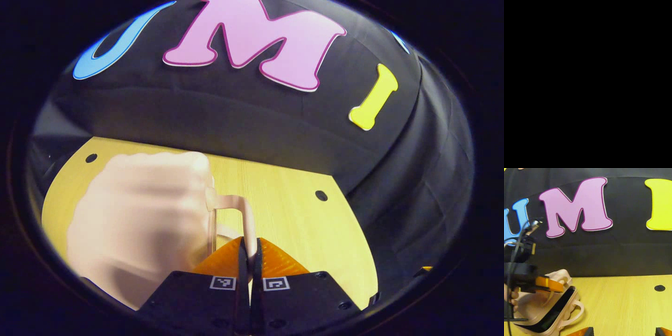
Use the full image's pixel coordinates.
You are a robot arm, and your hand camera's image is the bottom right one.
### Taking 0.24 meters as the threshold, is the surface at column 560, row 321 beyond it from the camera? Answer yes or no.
Yes.

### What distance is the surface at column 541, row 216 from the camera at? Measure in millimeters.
Close to 673 millimeters.

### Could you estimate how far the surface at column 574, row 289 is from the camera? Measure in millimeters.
It's about 567 millimeters away.

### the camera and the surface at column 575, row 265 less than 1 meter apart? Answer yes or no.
Yes.

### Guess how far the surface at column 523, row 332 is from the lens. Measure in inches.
Estimated at 16.1 inches.

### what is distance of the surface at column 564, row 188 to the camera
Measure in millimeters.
581 millimeters.

